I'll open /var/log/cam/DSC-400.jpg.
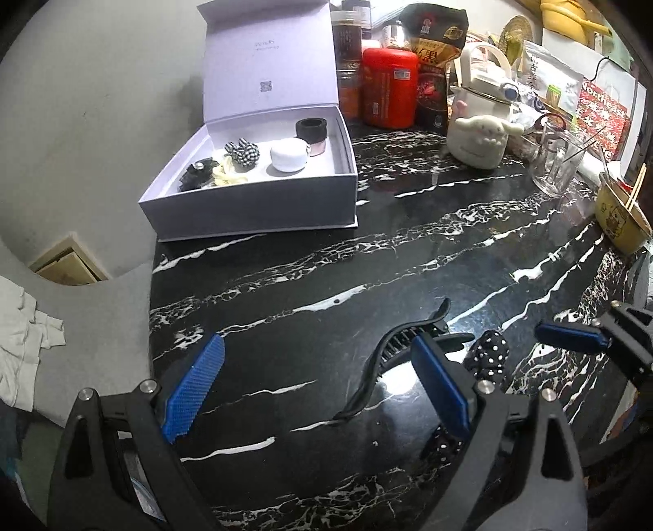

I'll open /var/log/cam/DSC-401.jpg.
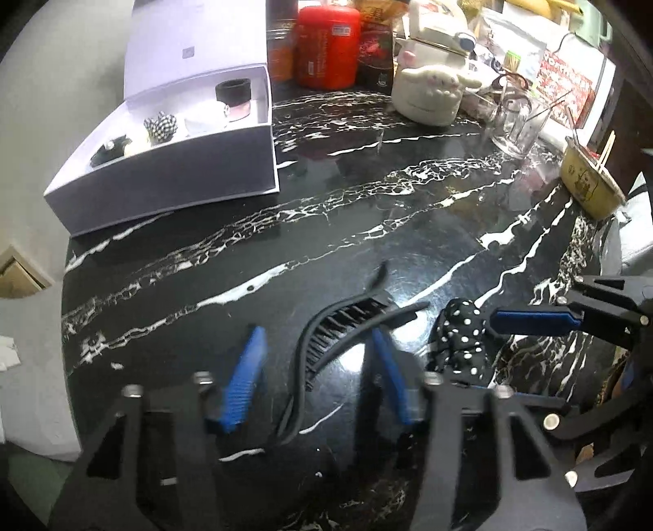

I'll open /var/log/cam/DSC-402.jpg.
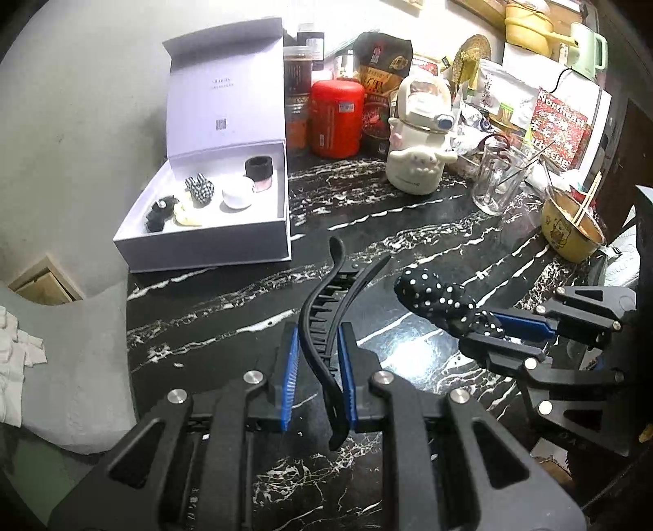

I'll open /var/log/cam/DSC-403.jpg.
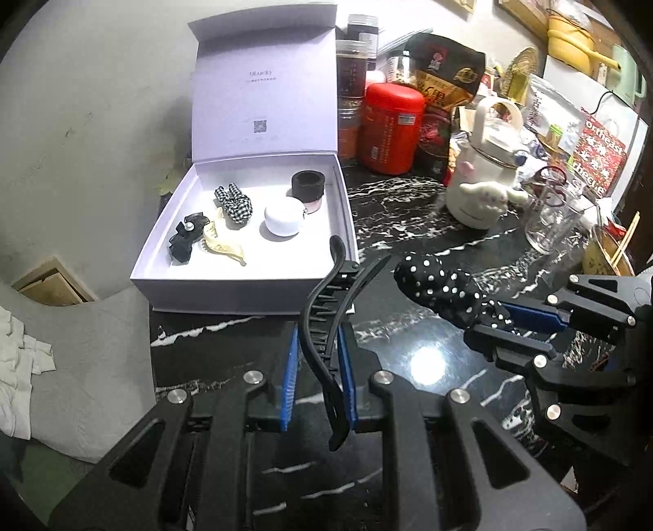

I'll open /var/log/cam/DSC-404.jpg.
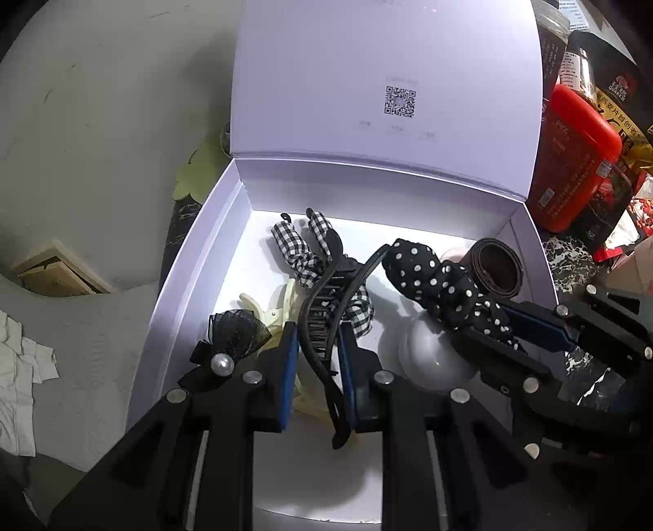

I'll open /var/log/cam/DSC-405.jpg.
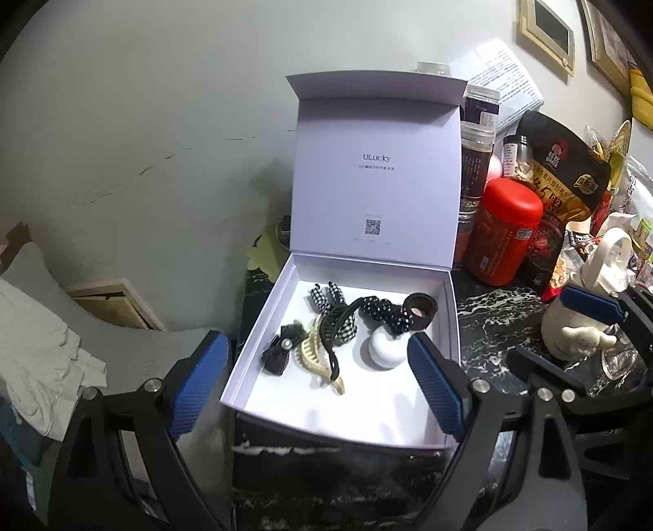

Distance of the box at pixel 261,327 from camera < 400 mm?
yes

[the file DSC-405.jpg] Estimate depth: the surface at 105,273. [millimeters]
553 mm

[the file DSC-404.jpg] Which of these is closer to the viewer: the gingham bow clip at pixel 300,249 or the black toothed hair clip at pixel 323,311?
the black toothed hair clip

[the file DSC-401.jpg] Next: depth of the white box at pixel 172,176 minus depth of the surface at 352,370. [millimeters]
34 mm

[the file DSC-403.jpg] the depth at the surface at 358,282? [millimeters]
143 mm

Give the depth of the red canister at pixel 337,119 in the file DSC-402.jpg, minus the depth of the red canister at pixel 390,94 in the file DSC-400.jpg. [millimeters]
58 mm

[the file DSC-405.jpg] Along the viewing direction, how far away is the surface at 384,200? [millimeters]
303 mm

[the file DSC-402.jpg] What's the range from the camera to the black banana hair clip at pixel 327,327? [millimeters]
127 mm

